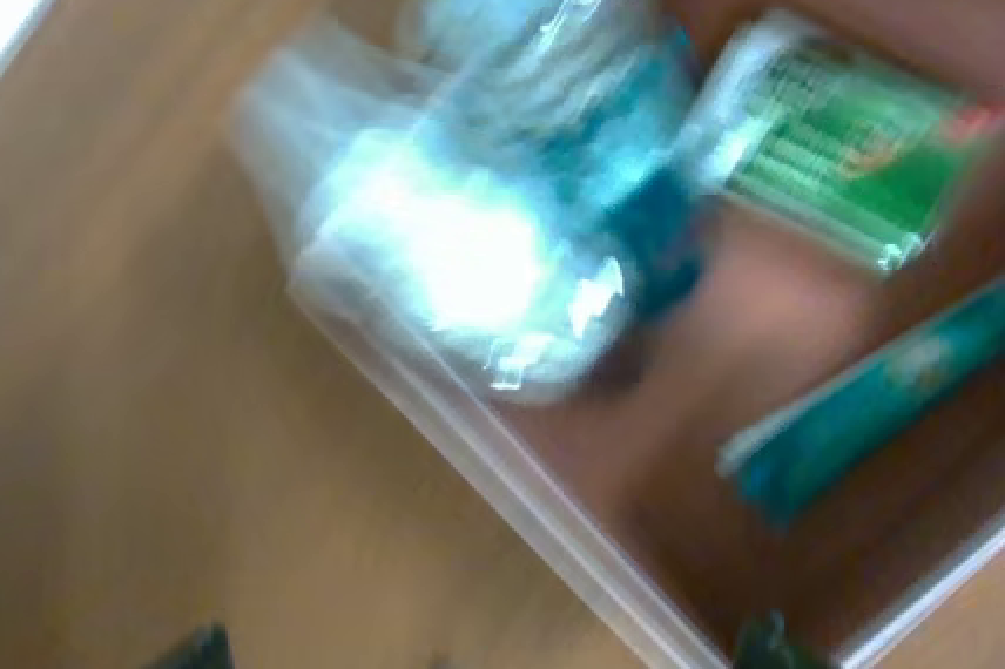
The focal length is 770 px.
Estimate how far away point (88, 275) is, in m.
0.384
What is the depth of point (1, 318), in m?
0.400
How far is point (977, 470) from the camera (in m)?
0.245
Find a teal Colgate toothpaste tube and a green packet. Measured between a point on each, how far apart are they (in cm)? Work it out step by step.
Teal Colgate toothpaste tube: at (787, 458), depth ≈ 26.9 cm
Green packet: at (846, 144), depth ≈ 25.1 cm
Gap across the image ≈ 10.6 cm
Depth gap = 26.9 - 25.1 = 1.8 cm
Distance = √(gap across the image² + depth gap²) = √(10.6² + 1.8²) = 10.8 cm
